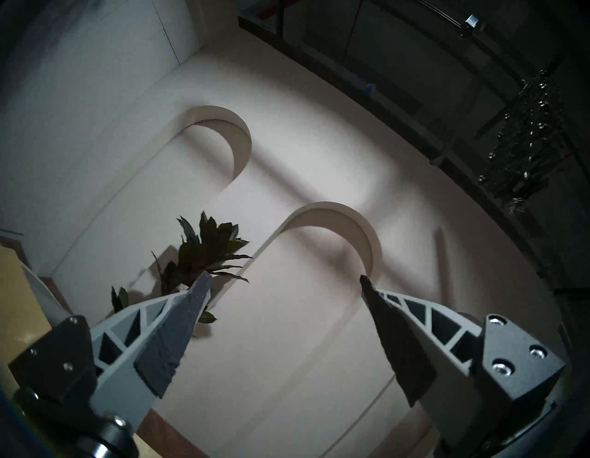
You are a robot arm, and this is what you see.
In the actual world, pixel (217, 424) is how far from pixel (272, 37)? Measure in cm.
Somewhere around 340.9 cm.

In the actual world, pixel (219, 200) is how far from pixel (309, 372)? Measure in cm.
Somewhere around 133.4 cm.

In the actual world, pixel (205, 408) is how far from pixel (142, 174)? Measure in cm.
Somewhere around 196.2 cm.

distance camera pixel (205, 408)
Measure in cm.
Pixel (205, 408) sits about 147.6 cm away.

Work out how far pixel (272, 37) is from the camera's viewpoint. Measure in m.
Close to 1.965 m.

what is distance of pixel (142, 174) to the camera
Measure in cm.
182.7 cm or so.

